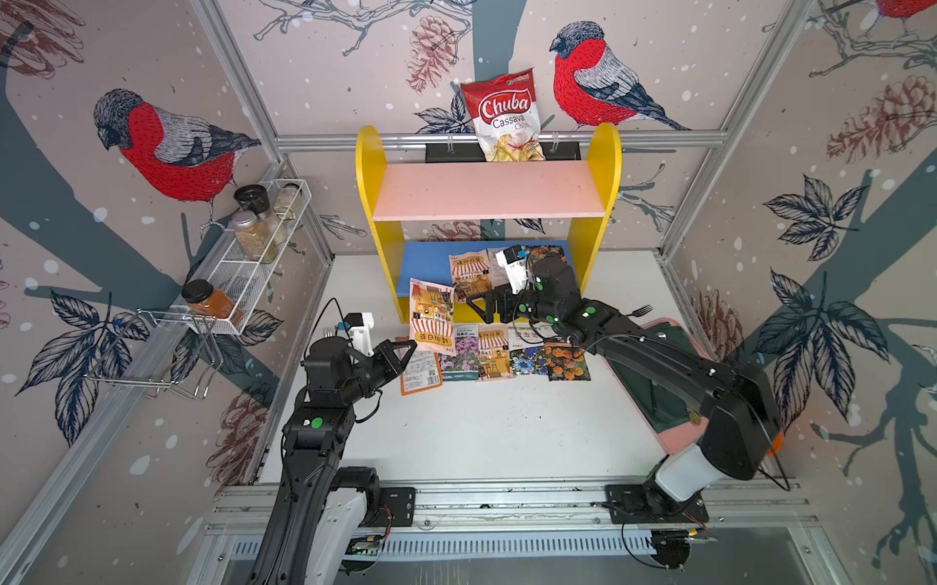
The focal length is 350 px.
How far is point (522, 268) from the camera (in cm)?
69.7
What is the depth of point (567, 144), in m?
0.932
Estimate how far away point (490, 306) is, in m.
0.675
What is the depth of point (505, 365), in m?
0.960
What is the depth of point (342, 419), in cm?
53.1
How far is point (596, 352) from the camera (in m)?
0.575
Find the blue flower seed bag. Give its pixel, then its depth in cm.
(519, 365), 95.5 cm
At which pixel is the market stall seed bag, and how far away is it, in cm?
(494, 351), 98.6 cm
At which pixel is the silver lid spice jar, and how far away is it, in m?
(251, 233), 0.722 m
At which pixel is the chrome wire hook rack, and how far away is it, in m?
(182, 354), 0.693 m
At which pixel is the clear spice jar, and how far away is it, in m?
(284, 207), 0.847 m
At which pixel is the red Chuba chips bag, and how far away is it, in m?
(507, 124), 0.845 m
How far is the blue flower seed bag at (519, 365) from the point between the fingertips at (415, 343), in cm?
34.2
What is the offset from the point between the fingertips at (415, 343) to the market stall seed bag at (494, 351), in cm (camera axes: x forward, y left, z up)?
25.4, -17.3, -6.6
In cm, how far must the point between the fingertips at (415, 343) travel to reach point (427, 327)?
4.9
